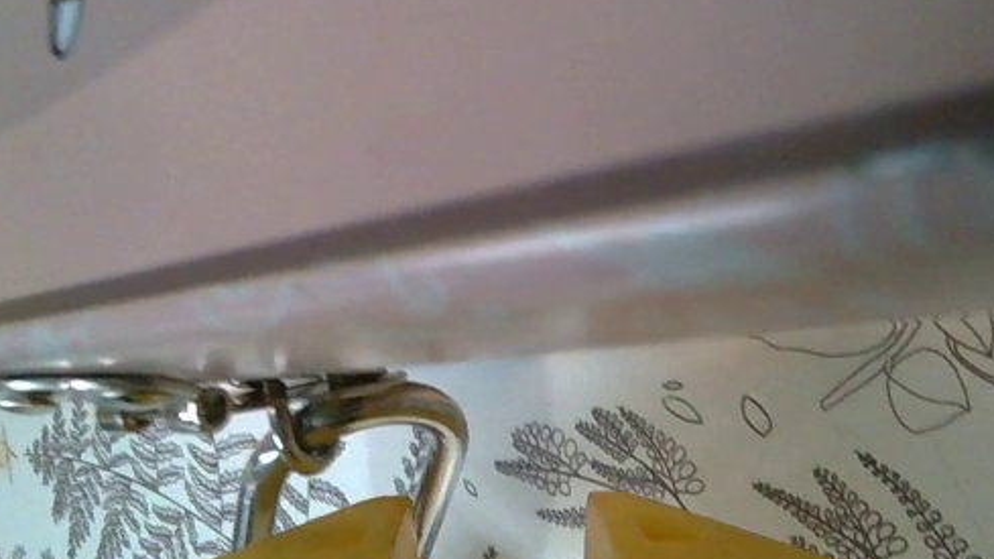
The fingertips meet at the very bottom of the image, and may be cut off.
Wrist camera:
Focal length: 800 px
Query: What lateral offset do the fingertips have to make up to be aligned with the padlock at (438, 497)?
Result: Best guess: 1.0cm to the left.
Query: Is the padlock at (438, 497) still farther away than 1cm along the line the tool tip is pointing? Yes or no?
Result: Yes.
